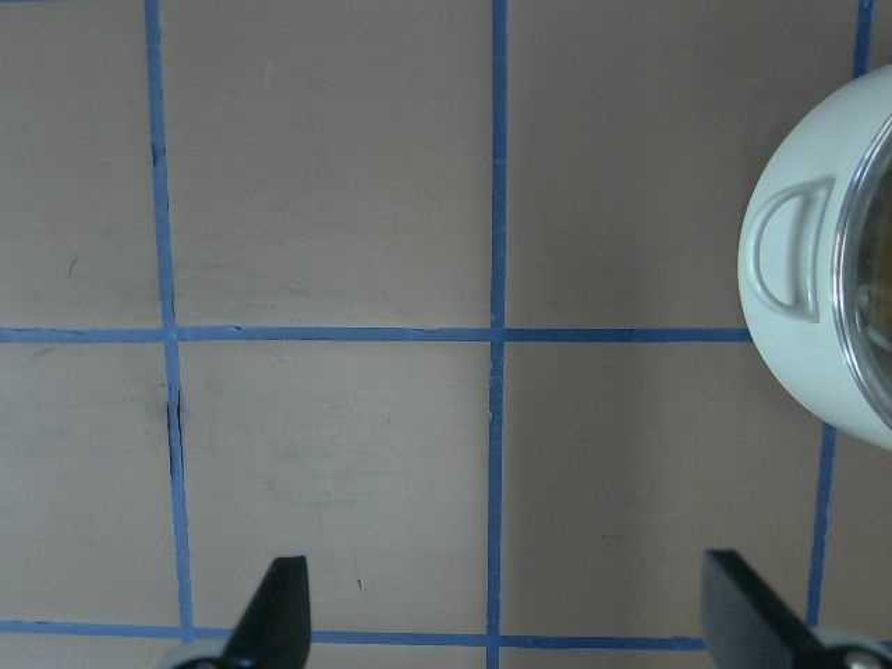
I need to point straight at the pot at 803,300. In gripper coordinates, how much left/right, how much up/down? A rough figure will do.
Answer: right: 17cm / up: 6cm
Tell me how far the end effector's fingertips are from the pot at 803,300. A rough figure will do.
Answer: 26cm
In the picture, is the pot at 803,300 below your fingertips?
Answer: no
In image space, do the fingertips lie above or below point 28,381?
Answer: below
